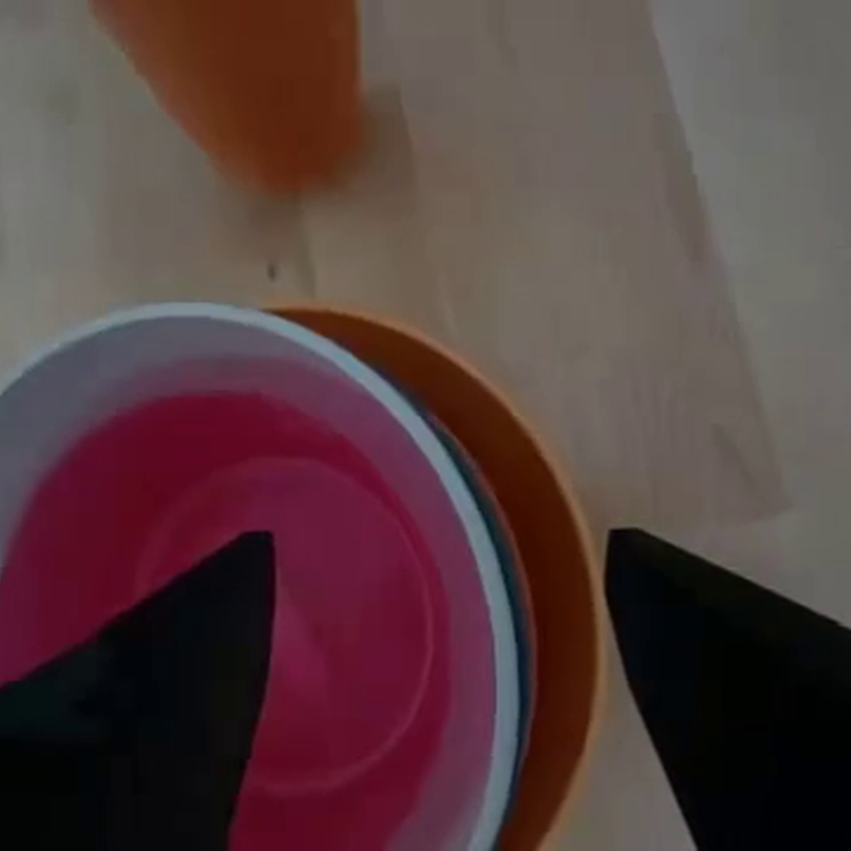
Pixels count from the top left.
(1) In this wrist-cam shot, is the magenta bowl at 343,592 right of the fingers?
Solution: No.
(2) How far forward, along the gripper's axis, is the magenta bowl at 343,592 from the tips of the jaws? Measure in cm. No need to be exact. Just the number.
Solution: 9
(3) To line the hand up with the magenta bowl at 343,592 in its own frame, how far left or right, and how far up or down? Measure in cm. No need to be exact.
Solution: left 2, down 6
